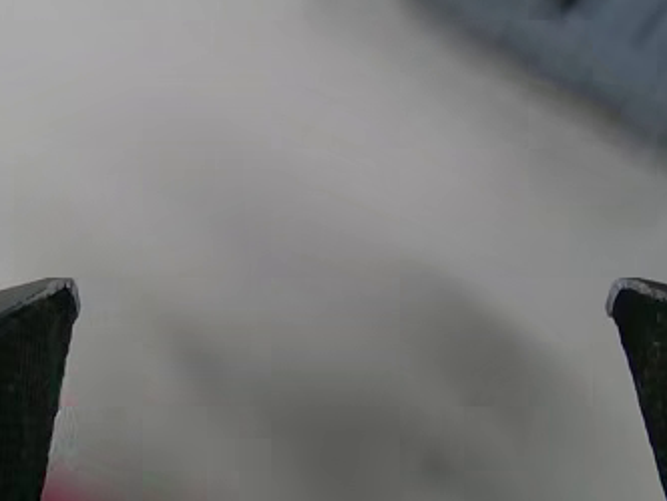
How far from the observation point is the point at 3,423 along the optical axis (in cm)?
7.4

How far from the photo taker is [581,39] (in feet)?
0.707

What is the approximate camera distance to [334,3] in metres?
0.221

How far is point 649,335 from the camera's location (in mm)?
96

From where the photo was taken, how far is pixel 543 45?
219 millimetres

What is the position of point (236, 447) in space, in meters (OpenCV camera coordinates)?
(-0.019, 0.038, 0.152)

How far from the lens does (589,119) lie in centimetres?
21.5

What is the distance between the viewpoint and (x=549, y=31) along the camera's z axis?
0.712 feet

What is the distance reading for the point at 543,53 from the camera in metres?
0.220

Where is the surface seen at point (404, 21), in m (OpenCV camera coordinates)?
(0.020, -0.064, 0.221)

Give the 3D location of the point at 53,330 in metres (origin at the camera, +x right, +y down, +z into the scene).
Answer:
(-0.034, 0.010, 0.092)

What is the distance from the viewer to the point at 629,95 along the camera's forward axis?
0.215 metres
